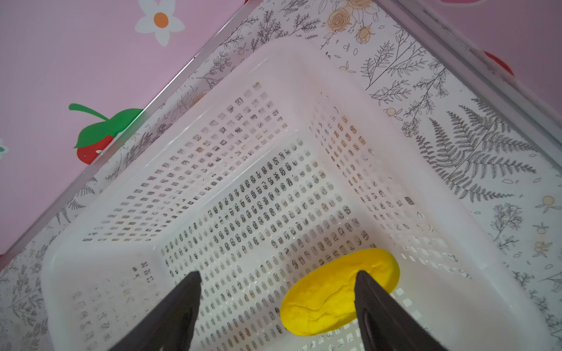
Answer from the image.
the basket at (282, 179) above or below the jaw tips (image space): Above
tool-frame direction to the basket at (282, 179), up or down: Down
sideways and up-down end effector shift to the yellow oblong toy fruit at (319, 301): Right: 40 millimetres, down: 96 millimetres
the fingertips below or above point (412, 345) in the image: Above
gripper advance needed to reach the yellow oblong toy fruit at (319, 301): 49 millimetres
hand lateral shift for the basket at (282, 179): Right: 8 millimetres
